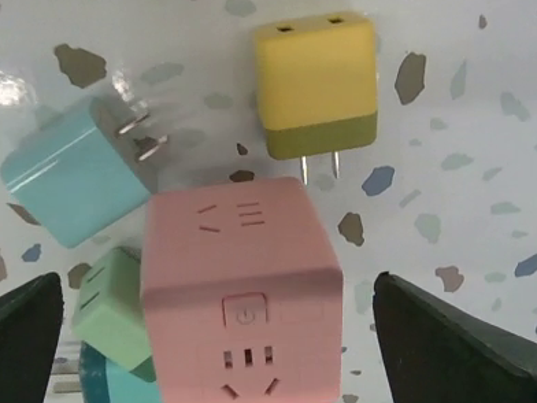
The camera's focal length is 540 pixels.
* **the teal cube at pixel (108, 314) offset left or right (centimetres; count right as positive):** -4
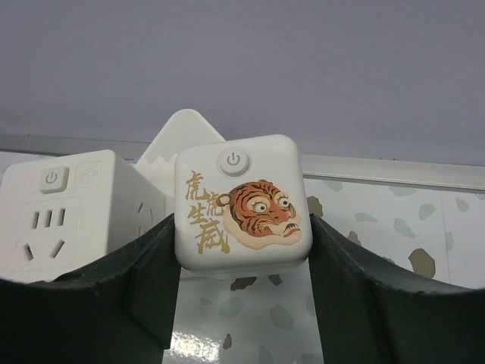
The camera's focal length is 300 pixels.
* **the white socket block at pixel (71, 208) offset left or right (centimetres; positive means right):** -8
